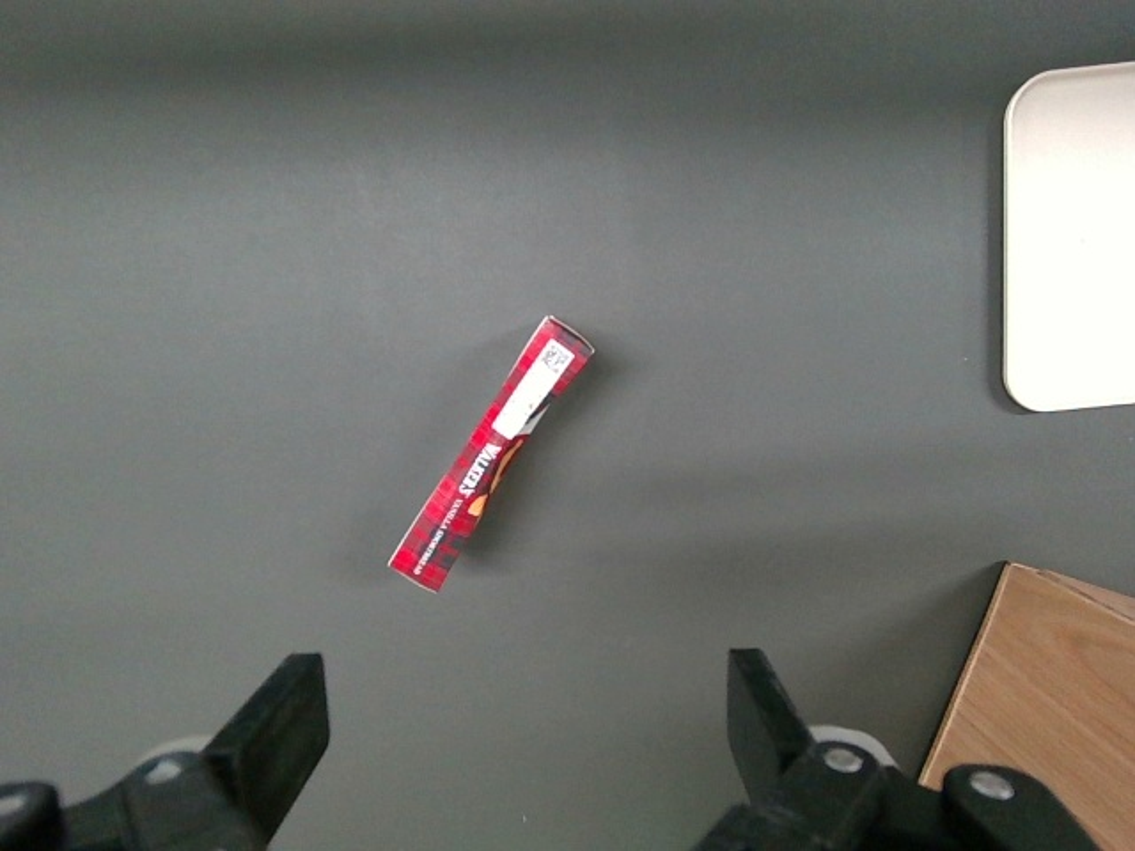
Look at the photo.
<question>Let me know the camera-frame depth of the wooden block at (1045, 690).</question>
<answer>508 millimetres</answer>
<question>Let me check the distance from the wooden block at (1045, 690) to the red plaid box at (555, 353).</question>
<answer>440 millimetres</answer>
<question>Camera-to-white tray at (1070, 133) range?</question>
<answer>533 millimetres</answer>
